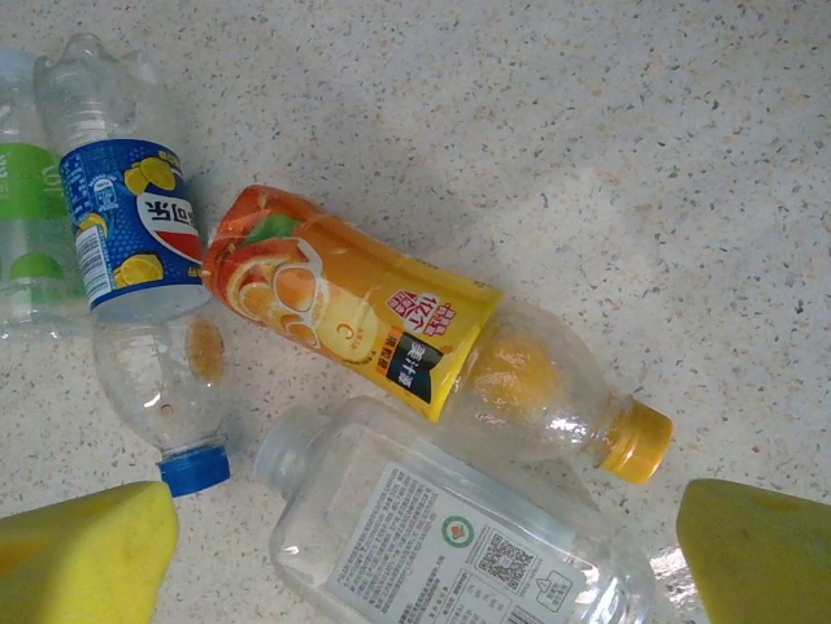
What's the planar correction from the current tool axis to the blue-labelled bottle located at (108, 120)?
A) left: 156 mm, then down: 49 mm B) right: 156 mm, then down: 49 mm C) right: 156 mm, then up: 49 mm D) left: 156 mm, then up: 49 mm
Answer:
D
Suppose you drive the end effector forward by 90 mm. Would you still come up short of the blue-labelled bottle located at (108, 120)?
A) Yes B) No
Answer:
A
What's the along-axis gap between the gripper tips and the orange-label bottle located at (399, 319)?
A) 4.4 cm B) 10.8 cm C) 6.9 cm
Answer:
B
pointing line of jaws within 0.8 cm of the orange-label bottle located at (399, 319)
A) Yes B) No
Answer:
B
